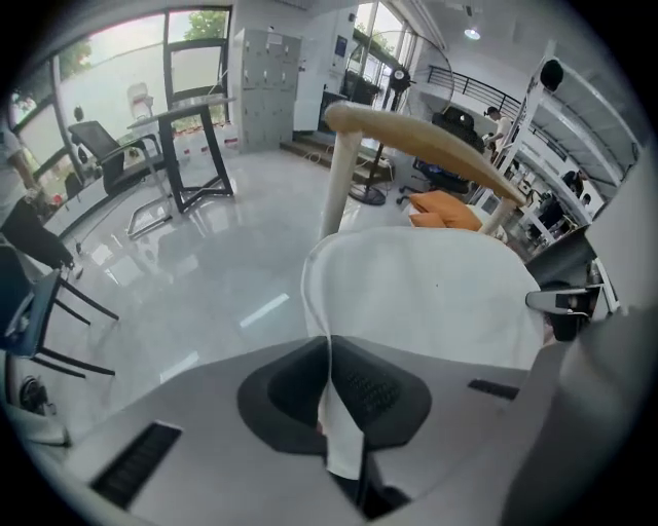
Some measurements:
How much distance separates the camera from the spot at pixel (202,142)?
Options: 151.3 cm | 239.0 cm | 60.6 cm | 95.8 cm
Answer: 151.3 cm
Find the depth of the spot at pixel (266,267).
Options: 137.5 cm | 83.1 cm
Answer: 83.1 cm
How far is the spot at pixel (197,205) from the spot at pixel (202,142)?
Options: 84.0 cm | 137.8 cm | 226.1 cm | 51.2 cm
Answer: 137.8 cm
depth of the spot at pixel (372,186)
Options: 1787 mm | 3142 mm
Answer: 1787 mm
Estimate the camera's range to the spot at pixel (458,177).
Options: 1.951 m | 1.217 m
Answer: 1.217 m
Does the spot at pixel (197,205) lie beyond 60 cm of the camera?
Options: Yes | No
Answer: Yes
